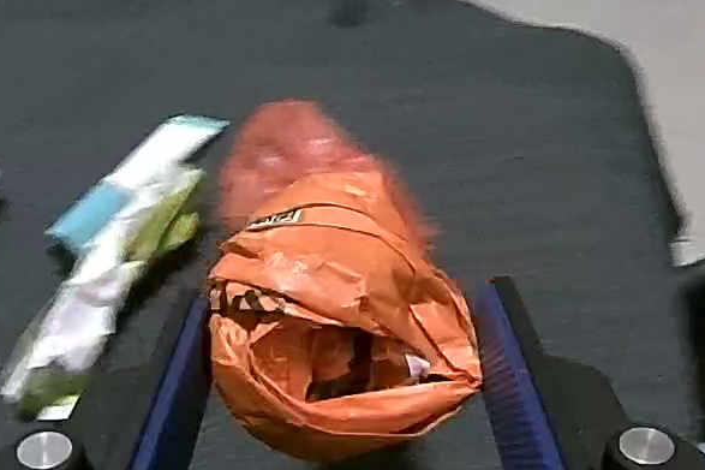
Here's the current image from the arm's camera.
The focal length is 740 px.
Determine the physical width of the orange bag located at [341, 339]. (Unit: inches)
1.5 inches
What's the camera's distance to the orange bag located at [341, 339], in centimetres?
11.0 centimetres
